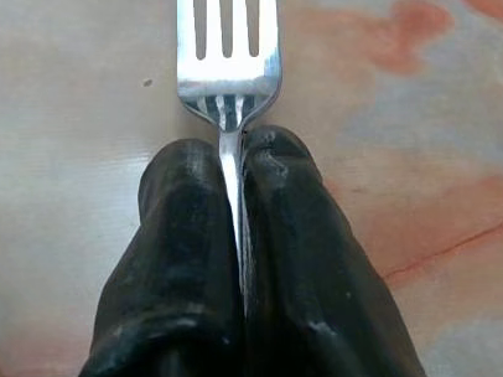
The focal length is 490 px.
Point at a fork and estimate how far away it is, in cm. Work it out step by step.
Pixel: (226, 89)
Opposite edges: (183, 103), (270, 103)
Apparent size = 270 - 183 = 87 px
Real size ≈ 2.2 cm
Distance = focal length × real size / apparent size = 490 × 2.2 / 87 = 12.4 cm
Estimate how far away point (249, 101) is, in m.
0.12
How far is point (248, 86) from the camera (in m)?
0.12
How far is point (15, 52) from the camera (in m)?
0.13
